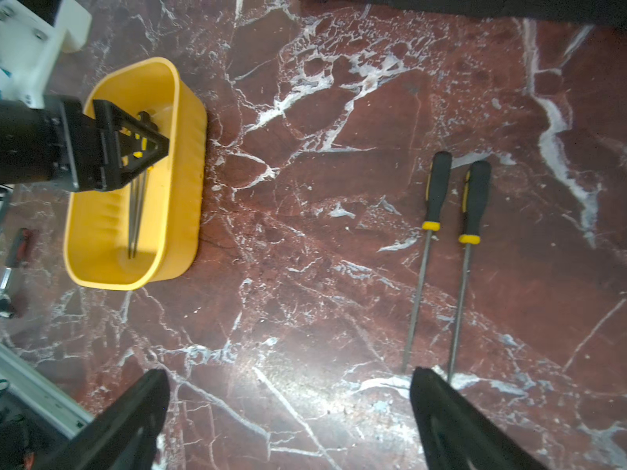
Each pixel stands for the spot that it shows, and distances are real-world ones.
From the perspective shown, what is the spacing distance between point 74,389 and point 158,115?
38.5 centimetres

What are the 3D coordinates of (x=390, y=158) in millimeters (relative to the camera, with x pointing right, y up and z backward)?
(72, 68, -259)

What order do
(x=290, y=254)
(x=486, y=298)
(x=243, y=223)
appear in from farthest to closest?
1. (x=243, y=223)
2. (x=290, y=254)
3. (x=486, y=298)

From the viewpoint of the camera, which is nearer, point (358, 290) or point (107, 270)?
point (358, 290)

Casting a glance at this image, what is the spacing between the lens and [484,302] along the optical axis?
22.4 cm

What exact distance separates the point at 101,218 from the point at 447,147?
1.354 ft

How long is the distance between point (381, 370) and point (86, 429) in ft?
0.723

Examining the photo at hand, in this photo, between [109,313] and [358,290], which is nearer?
[358,290]

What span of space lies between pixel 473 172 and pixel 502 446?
0.653ft

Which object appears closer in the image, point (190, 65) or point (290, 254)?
point (290, 254)

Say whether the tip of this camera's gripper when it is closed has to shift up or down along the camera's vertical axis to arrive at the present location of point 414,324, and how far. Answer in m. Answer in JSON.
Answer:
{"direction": "down", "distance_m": 0.021}

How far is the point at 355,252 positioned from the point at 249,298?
123 mm

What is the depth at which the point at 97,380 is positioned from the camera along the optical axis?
33.6 cm

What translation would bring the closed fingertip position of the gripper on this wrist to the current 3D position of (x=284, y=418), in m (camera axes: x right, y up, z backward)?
(-0.021, -0.118, -0.162)

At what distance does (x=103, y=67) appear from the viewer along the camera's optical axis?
41.8 cm

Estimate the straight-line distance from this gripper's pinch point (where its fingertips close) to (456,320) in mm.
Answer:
179

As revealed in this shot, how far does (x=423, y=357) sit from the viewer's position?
0.759ft

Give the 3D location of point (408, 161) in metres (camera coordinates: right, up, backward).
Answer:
(0.086, 0.064, -0.254)

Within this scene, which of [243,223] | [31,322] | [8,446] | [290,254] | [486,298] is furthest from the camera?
[31,322]

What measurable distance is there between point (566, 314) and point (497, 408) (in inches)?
3.19

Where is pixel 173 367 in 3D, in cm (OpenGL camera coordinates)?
(-16.9, -14.8, -30.2)

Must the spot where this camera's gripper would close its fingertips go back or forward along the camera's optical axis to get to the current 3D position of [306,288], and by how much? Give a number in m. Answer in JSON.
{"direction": "forward", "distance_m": 0.171}

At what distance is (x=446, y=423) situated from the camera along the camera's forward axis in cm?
8.1

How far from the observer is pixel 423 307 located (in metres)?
0.236

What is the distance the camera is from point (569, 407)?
203 mm

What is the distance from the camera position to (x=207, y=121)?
0.332 m

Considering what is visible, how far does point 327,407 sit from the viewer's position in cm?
24.8
